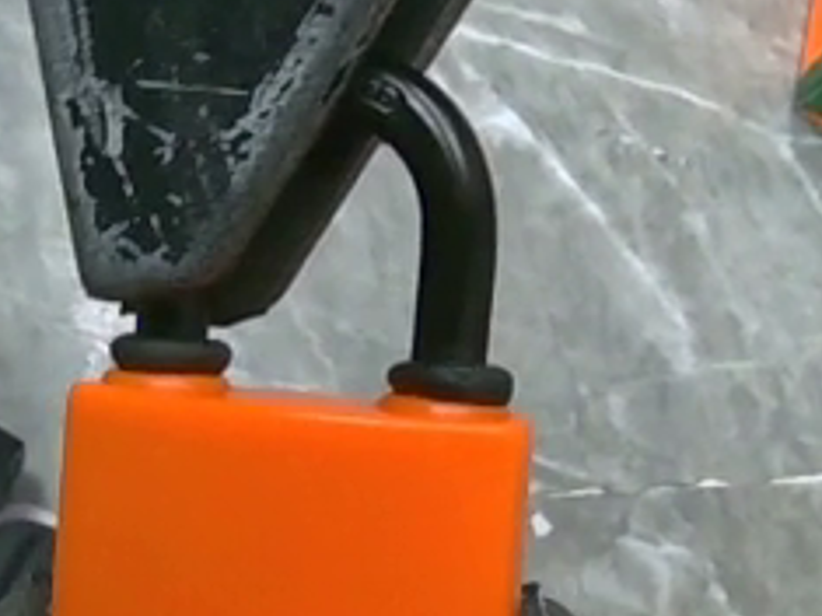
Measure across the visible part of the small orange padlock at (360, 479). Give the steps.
Real size ≈ 4.0 cm
Edge pixels: (64, 470), (525, 484)
Size in the image = √((525 - 64)² + (484 - 470)²) = 461 px
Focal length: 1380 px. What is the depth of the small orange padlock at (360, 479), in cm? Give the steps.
Depth = focal length · real size / size in the image = 1380 · 4.0 / 461 = 12.0 cm
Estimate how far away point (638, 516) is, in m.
0.389
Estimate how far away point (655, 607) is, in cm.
38.4
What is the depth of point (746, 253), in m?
0.421
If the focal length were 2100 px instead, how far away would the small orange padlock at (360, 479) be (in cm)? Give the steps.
Depth = focal length · real size / size in the image = 2100 · 4.0 / 461 = 18.2 cm
